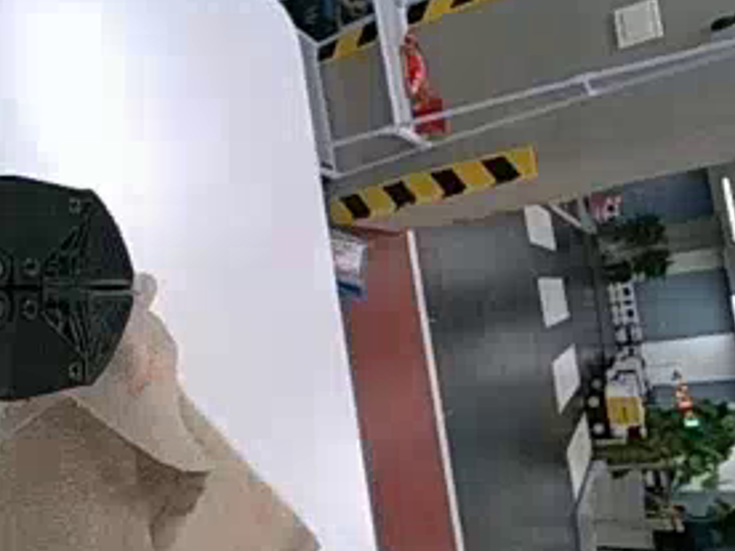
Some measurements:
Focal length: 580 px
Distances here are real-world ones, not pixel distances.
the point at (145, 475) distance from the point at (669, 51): 1.97 m.
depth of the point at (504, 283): 5.07 m.
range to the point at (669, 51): 1.80 m.
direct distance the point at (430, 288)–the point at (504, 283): 1.97 m.
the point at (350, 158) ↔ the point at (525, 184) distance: 0.67 m.
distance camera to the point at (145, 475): 0.31 m.
